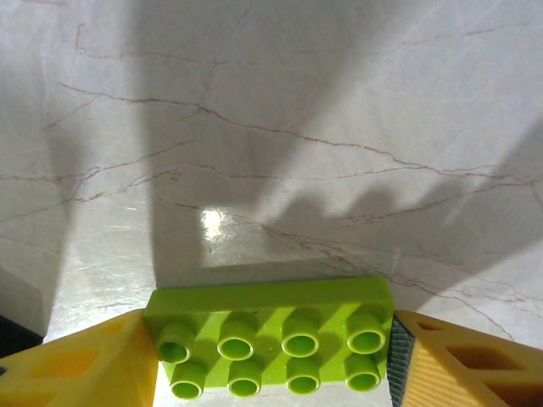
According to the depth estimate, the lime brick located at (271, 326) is eighty-five millimetres from the camera.
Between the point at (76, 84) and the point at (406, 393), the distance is ninety-eight millimetres.
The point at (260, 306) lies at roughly eighty-four millimetres from the camera.
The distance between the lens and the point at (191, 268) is eighty-nine millimetres.
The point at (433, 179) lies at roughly seventy-seven millimetres from the camera.
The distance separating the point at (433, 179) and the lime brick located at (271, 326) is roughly fifty-three millimetres.
